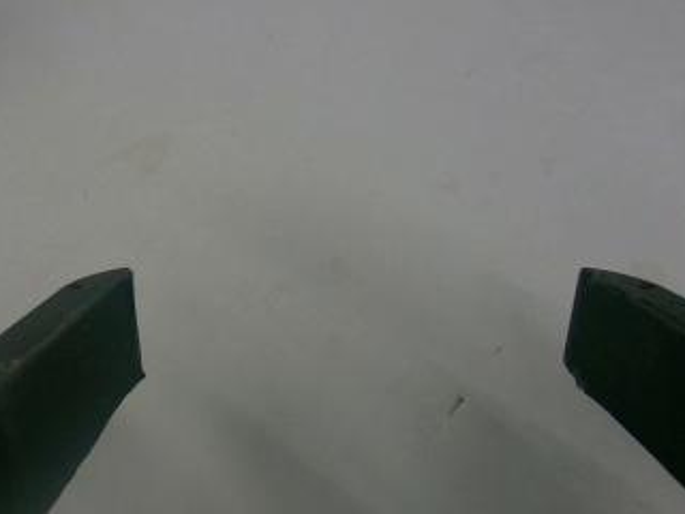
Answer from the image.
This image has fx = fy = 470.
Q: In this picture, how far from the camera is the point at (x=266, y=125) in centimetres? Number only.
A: 17.7
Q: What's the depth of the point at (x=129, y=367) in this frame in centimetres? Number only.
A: 8.3
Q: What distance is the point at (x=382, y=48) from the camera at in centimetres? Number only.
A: 20.2
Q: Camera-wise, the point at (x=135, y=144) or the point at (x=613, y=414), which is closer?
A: point at (x=613, y=414)
